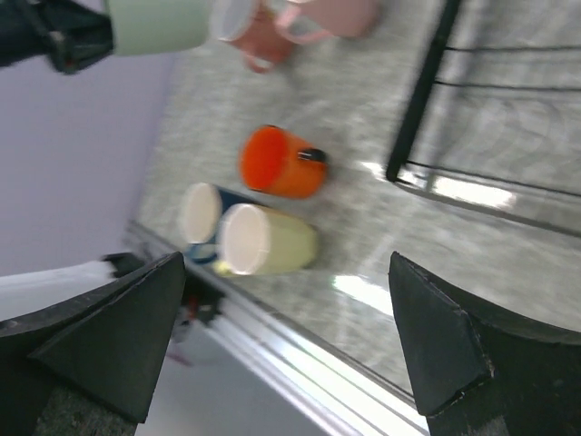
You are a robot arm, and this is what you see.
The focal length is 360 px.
> Quick check: the orange cup near (283, 172) or the pink cup near (348, 18), which is closer to the claw?
The orange cup
